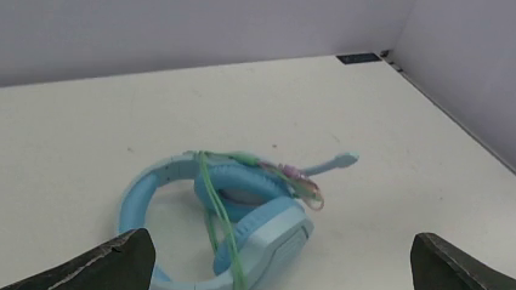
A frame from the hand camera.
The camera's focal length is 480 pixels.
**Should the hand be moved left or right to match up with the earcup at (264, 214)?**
left

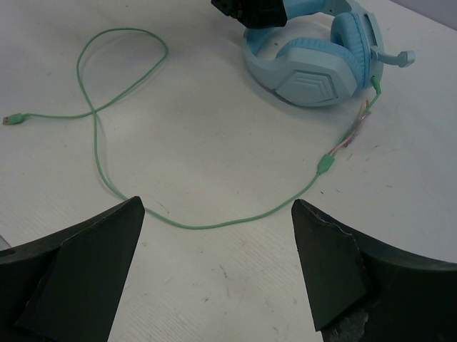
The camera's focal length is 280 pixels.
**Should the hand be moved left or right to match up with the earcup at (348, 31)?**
right

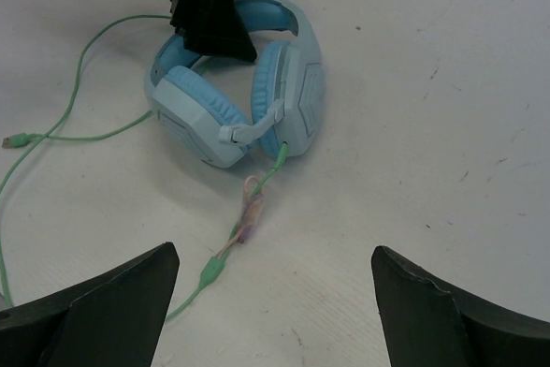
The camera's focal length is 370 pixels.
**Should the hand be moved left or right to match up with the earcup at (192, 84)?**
left

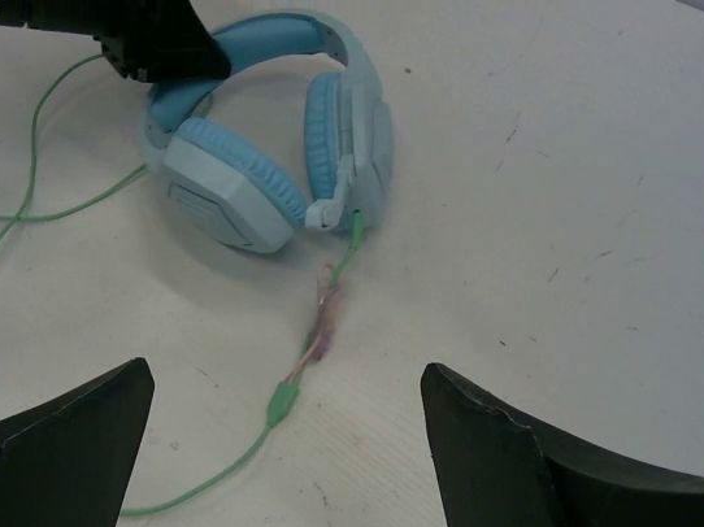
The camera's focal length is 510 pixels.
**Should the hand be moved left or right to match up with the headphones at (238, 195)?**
left

